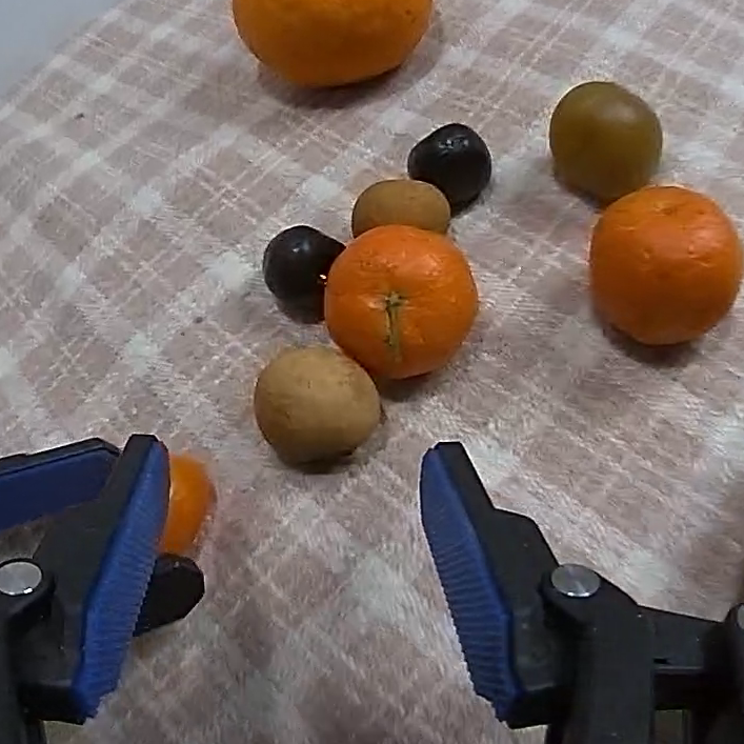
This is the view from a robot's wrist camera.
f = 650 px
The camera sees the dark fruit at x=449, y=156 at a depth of 0.18 m.
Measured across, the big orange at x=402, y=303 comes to 0.03 m.
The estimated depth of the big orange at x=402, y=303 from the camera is 0.14 m.
